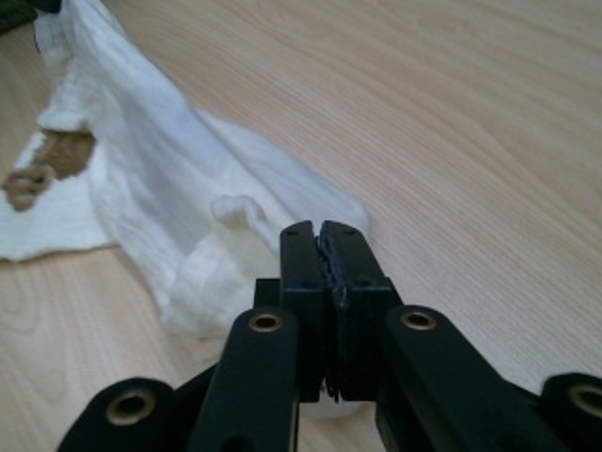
Prompt: Which sits further from the lens, the surface at (475, 274) or the surface at (19, 129)?
Response: the surface at (19, 129)

Prompt: Estimate, in the real 3D scene, the distance from the cloth at (158, 187) to the surface at (19, 129). Give it in mm.
Response: Approximately 139 millimeters.

Prompt: I need to know: is the surface at (458, 298) over 300 millimeters from the camera? Return a boolean.
Response: False

Prompt: dist the surface at (475, 274) to the surface at (458, 298)? Give it in mm.
Response: approx 14 millimeters

Prompt: Estimate the camera's range to the cloth at (158, 187). Give it in mm.
Response: Depth: 191 millimeters.

